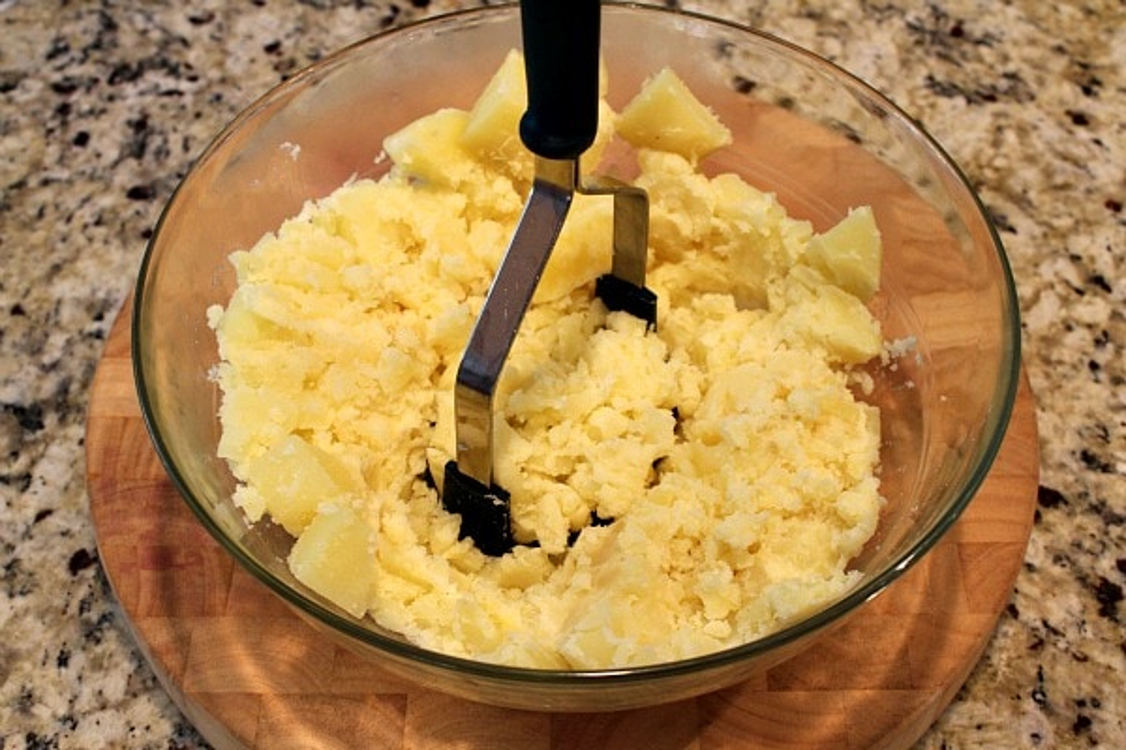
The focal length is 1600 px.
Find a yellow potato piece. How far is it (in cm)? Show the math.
Position in the image: (672, 120)
Endpoints: (629, 104), (730, 141)
Size in the image = sqrt((730 - 629)**2 + (141 - 104)**2) = 108 px
Actual size ~ 3.2 cm
Distance from the camera = focal length * actual size / size in the image = 1600 * 3.2 / 108 = 47.4 cm
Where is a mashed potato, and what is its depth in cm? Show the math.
Position in the image: (586, 398)
Endpoints: (220, 353), (879, 437)
Size in the image = sqrt((879 - 220)**2 + (437 - 353)**2) = 664 px
Actual size ~ 18.6 cm
Distance from the camera = focal length * actual size / size in the image = 1600 * 18.6 / 664 = 44.8 cm
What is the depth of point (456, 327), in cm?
45.5
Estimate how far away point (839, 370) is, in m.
0.462
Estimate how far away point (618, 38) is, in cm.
50.7
